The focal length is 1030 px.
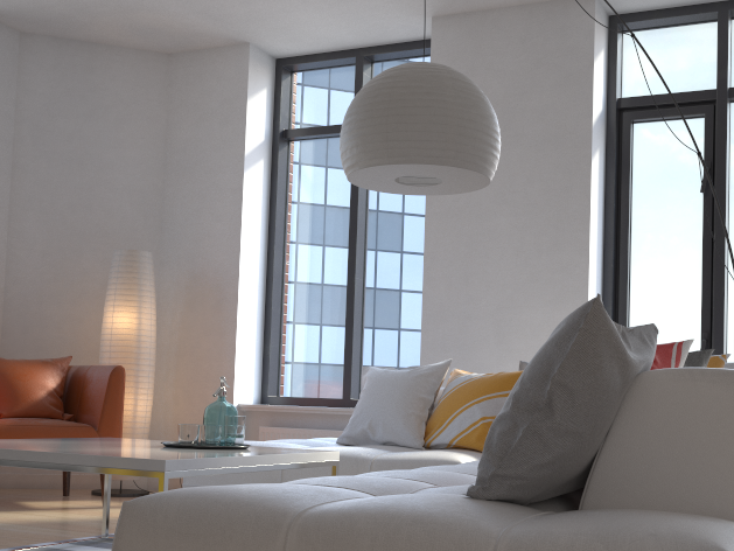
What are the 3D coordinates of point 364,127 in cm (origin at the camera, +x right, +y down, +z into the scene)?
(-1, -52, 369)

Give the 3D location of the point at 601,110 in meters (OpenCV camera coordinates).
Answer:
(1.37, -0.96, 6.11)

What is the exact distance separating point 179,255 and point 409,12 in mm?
2202

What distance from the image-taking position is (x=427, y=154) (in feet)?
11.9

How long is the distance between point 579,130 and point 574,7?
0.72 metres

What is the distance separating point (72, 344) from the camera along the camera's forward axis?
6.83 meters

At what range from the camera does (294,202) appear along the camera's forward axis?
7.22m

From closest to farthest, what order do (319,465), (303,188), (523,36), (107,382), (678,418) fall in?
1. (678,418)
2. (319,465)
3. (107,382)
4. (523,36)
5. (303,188)

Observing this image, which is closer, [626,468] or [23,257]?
[626,468]

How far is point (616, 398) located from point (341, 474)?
2275mm

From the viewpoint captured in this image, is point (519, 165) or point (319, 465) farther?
point (519, 165)

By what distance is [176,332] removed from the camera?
694cm

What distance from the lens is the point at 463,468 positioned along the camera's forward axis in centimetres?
328

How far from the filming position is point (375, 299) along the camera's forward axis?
6857 mm

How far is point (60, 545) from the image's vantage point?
4.01m

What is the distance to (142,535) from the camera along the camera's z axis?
2.06m

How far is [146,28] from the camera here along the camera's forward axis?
22.3ft

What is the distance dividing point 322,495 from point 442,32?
15.3 ft

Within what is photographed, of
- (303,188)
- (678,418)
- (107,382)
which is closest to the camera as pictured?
(678,418)

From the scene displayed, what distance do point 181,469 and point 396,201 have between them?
4130mm

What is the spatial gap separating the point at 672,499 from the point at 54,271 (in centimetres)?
546

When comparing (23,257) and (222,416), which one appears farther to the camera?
(23,257)

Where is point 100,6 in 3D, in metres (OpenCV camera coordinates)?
(-1.63, -1.65, 6.44)
